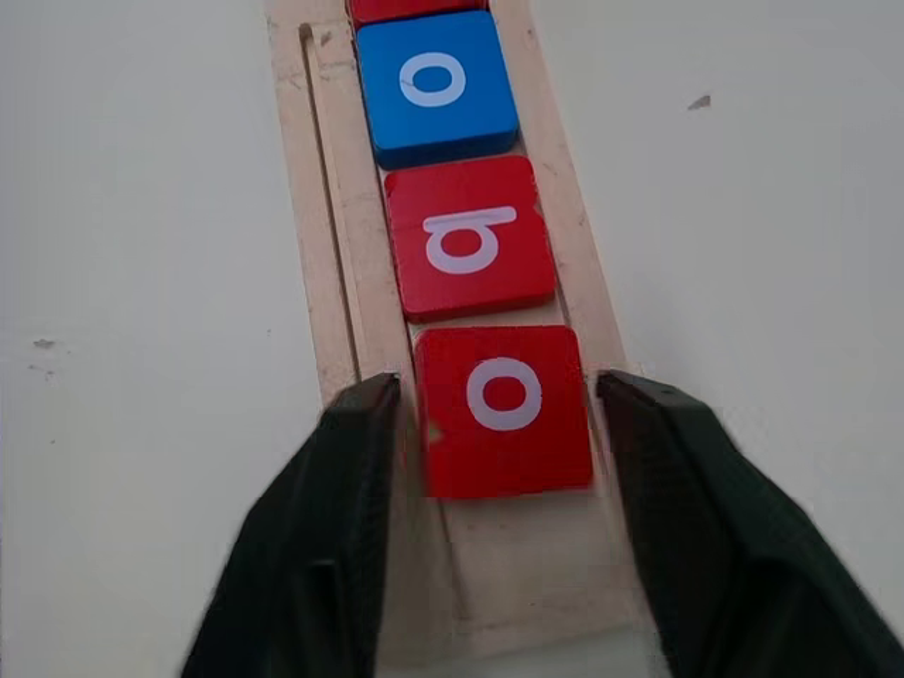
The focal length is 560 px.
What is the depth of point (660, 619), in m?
0.076
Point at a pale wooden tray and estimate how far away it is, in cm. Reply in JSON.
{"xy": [490, 578], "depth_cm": 10.0}
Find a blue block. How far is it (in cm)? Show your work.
Pixel: (438, 91)
Edges: (366, 99), (507, 77)
Apparent span = √((507 - 366)² + (99 - 77)²) = 143 px
True span ≈ 3.0 cm
Distance = focal length · true span / apparent span = 560 · 3.0 / 143 = 11.7 cm
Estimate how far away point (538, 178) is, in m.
0.120
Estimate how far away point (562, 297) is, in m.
0.113
